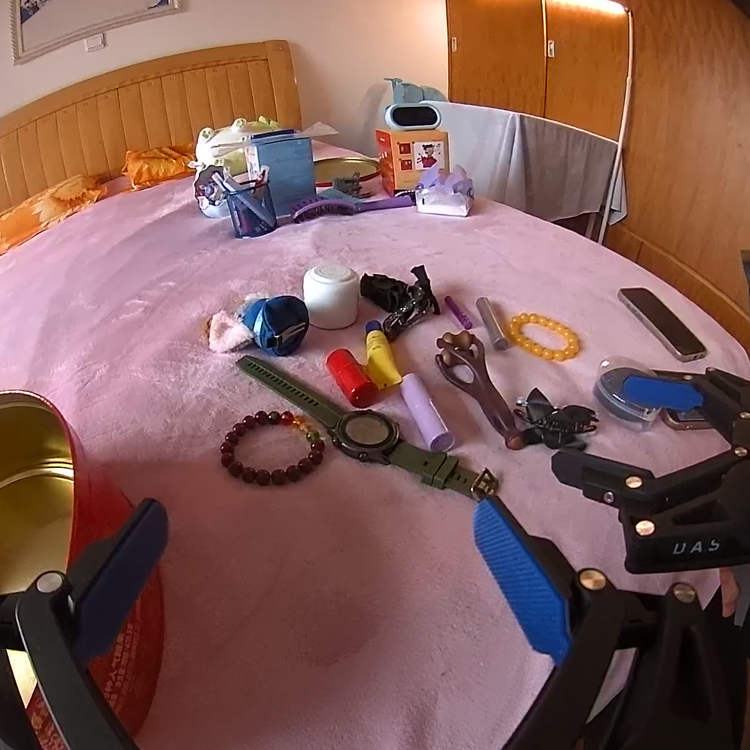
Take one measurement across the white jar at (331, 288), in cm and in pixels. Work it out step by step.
True size ≈ 7.0 cm
Opposite edges: (331, 264), (331, 329)
Apparent size = 329 − 264 = 65 px
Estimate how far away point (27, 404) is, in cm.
20.4
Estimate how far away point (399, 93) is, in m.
1.400
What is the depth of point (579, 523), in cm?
18.8
